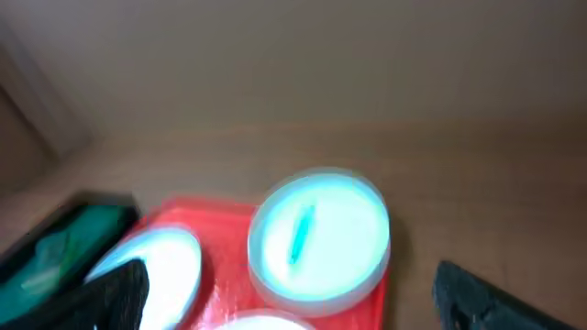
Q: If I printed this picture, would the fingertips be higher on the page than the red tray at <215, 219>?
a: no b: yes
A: a
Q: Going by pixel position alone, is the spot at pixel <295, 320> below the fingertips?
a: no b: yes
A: b
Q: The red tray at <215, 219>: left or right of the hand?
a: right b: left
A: b
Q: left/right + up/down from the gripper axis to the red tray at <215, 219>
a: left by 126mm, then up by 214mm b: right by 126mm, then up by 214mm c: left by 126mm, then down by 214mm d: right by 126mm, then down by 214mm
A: c
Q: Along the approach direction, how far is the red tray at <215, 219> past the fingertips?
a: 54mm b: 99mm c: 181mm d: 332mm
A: d
